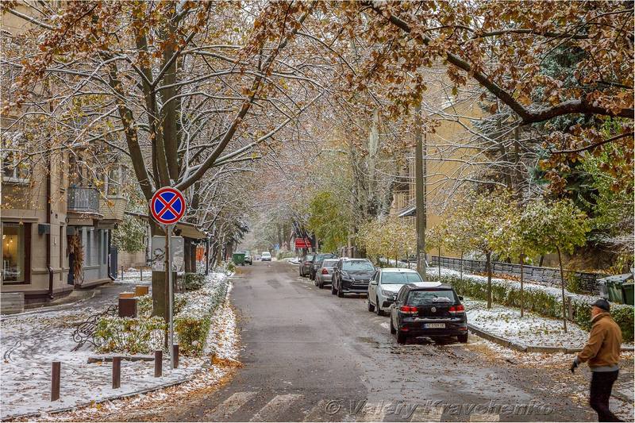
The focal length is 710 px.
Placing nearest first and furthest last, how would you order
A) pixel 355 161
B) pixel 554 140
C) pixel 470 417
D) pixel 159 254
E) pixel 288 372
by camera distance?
pixel 470 417, pixel 554 140, pixel 288 372, pixel 159 254, pixel 355 161

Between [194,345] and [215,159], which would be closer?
[194,345]

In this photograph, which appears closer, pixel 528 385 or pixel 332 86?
pixel 528 385

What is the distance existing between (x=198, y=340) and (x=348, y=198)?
113 ft

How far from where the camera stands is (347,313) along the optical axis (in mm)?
26062

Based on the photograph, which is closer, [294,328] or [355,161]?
[294,328]

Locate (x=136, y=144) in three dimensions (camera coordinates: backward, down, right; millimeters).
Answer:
(-17672, -1654, -4479)

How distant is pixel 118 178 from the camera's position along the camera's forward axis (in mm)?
39781

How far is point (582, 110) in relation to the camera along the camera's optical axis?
34.9 feet

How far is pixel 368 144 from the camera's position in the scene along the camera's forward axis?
42719 millimetres

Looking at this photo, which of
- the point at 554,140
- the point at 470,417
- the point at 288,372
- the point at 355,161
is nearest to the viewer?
the point at 470,417

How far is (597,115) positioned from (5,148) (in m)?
12.3

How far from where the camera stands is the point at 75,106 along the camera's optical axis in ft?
48.6

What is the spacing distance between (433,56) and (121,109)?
9182mm

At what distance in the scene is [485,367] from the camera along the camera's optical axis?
14.2 m

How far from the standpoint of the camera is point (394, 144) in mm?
16141

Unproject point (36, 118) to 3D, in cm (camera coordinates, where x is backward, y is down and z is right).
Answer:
(-1700, -222, -671)

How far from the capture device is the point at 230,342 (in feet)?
59.4

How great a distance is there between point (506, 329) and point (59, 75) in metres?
13.2

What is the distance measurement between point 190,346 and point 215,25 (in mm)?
8397

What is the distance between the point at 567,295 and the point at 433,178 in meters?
27.4

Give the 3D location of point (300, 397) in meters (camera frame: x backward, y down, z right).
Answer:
(-10.97, 2.86, -0.26)

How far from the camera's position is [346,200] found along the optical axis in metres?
49.1
